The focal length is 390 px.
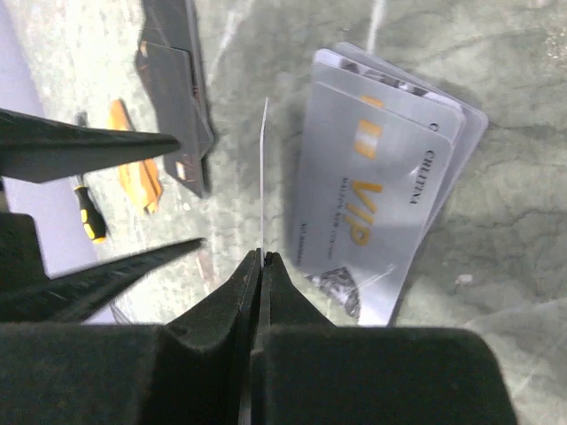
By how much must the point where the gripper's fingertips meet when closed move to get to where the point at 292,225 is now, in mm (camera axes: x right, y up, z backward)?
(12, 12, -25)

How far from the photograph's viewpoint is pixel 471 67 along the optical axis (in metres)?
0.10

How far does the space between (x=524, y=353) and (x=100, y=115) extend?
384 millimetres

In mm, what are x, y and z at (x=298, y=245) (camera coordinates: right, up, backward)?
(7, -15, -174)

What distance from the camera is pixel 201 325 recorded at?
0.08 metres

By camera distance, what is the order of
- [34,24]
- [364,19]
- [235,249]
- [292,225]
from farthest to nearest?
[34,24] > [235,249] > [292,225] > [364,19]

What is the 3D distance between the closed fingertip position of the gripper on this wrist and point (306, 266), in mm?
30

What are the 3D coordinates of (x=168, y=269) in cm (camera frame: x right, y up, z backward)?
(-10.9, -5.4, -36.4)

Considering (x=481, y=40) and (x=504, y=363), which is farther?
(x=504, y=363)

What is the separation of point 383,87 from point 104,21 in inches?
10.03

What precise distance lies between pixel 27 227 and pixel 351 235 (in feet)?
0.52

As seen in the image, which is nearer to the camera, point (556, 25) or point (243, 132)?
point (556, 25)

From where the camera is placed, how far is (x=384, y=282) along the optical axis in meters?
0.14

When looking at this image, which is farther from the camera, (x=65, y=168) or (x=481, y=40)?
(x=65, y=168)

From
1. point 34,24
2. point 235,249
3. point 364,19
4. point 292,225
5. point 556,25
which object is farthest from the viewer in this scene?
point 34,24

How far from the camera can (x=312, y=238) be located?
0.537 ft

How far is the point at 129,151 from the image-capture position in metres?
0.17

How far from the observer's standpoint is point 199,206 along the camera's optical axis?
0.843 ft

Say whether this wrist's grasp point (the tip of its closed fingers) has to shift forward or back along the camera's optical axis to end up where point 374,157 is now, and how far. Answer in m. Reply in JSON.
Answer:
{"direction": "back", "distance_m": 0.026}

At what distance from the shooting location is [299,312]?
0.09 meters

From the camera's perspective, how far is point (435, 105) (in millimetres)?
102

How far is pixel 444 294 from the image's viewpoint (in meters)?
0.12

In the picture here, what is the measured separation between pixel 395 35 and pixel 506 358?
10.0cm

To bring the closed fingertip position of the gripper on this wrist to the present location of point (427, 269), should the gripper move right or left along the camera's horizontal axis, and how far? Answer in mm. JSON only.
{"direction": "right", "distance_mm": 55}

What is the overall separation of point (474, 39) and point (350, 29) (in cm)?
3.9

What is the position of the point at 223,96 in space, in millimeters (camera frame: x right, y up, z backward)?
(-29, 57, -188)

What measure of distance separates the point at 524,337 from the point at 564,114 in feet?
0.20
